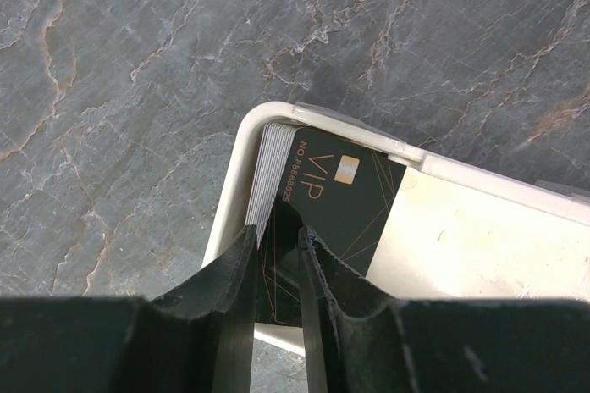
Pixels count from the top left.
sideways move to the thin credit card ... 26 mm right.
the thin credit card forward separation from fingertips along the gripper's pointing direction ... 16 mm.
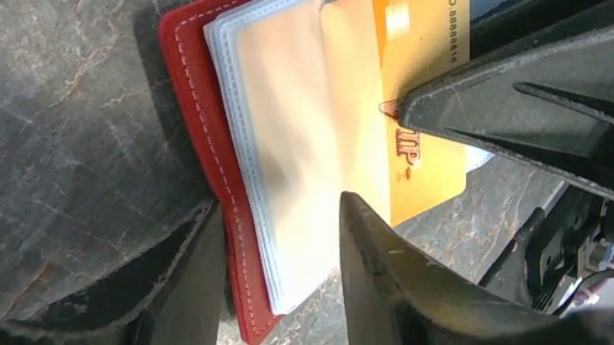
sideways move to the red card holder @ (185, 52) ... 22 mm left.
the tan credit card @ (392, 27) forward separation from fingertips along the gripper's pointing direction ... 50 mm.
